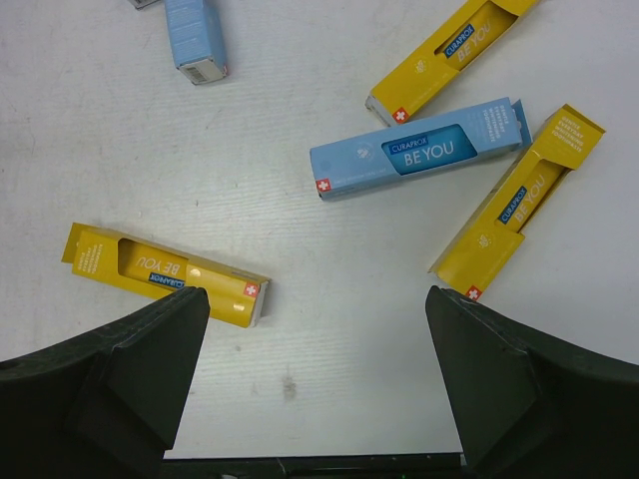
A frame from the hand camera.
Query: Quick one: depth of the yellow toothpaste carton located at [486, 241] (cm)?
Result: roughly 28.9 cm
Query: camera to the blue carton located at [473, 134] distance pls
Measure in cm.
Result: roughly 29.5 cm
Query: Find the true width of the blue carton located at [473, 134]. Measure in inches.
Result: roughly 1.6 in
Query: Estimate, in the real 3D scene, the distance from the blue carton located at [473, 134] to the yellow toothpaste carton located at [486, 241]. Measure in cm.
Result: roughly 8.2 cm
